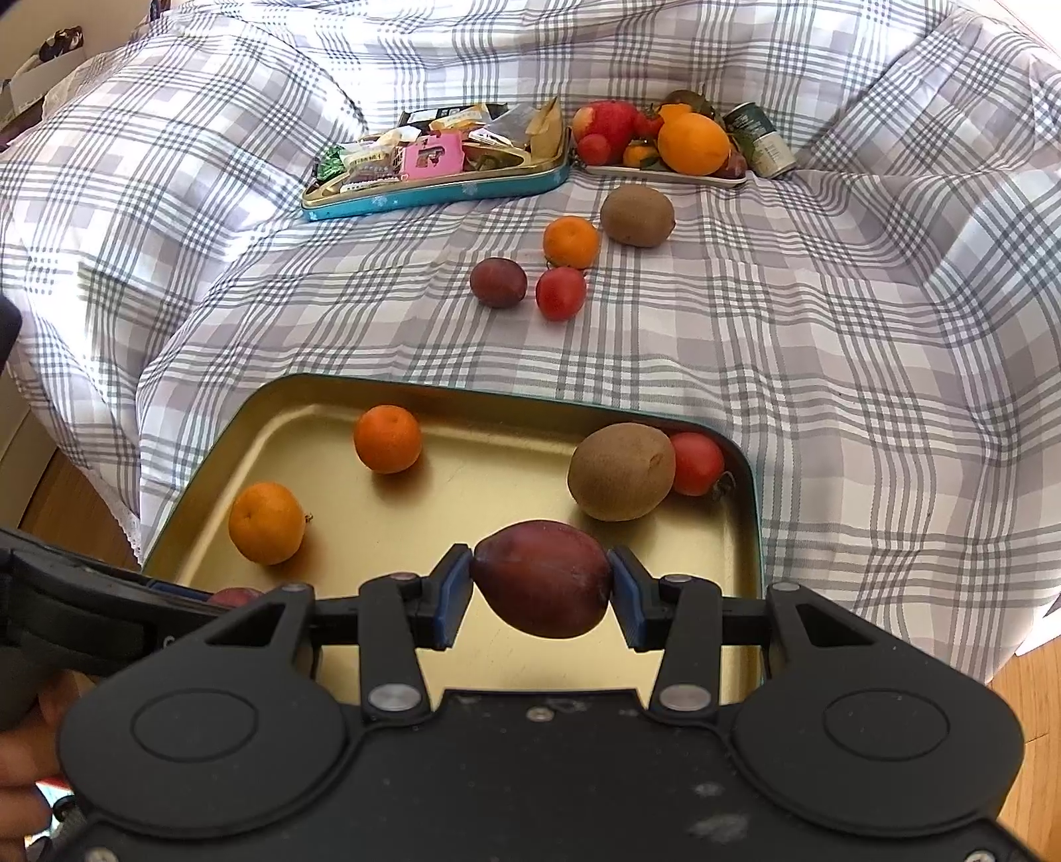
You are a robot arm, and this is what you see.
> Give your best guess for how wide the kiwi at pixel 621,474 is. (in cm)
That'd be about 5.3 centimeters.
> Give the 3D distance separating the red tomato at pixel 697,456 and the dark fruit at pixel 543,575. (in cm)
That's roughly 15.4 centimeters.
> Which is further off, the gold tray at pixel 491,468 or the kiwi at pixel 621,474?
The farther one is the gold tray.
